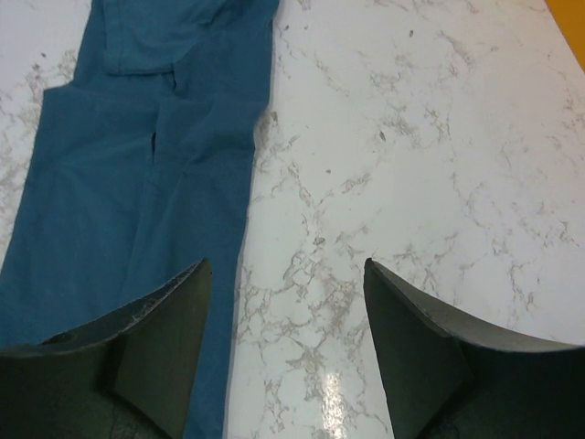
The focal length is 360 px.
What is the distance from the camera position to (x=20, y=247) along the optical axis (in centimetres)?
34.5

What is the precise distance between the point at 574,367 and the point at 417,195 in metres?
0.362

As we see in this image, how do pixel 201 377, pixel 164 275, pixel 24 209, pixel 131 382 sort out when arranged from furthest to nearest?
pixel 24 209 → pixel 164 275 → pixel 201 377 → pixel 131 382

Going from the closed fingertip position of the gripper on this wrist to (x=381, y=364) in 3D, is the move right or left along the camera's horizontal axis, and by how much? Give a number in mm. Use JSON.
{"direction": "right", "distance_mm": 33}

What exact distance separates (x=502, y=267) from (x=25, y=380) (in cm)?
40.2

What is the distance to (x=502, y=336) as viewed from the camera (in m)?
0.073

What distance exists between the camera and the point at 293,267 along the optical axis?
1.164ft

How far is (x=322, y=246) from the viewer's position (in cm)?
36.4

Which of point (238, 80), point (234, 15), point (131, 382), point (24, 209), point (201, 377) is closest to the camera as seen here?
point (131, 382)

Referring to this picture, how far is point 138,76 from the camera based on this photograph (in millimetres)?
430

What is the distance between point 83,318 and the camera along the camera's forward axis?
1.069 ft

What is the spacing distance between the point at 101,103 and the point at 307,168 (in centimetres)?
23.9

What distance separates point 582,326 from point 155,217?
431 mm

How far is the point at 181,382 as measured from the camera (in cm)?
11.0

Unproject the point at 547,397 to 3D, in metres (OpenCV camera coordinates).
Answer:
(0.035, 0.024, 0.049)

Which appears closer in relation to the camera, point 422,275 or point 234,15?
point 422,275

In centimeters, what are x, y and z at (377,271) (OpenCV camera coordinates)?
(3.2, 1.9, 13.0)

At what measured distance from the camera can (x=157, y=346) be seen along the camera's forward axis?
0.091 metres

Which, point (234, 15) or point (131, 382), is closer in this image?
point (131, 382)

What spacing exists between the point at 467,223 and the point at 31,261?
0.442 m

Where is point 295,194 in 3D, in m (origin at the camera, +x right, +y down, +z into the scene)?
(0.005, -0.028, 0.385)

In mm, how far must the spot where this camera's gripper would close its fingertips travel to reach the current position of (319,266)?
211

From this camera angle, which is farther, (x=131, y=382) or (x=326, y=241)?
(x=326, y=241)

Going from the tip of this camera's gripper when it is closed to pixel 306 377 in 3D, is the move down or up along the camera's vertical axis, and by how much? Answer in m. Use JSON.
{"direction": "down", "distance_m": 0.120}

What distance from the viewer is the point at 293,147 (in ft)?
1.334

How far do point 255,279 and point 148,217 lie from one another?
125mm

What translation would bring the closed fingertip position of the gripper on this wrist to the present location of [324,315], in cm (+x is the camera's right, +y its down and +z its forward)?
(3.4, 6.9, 19.0)
